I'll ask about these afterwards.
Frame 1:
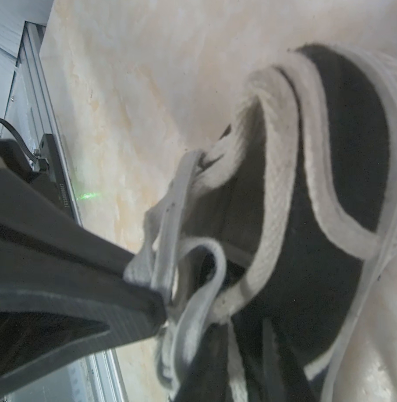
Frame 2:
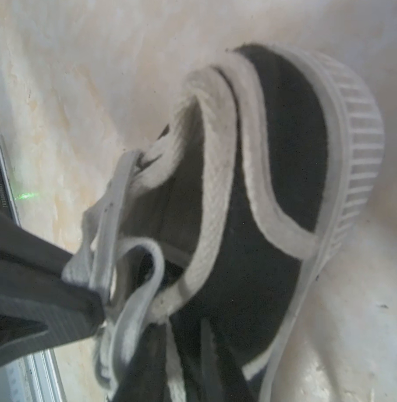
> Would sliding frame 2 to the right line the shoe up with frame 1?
yes
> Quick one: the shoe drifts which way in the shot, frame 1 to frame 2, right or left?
left
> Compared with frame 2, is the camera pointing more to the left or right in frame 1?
left
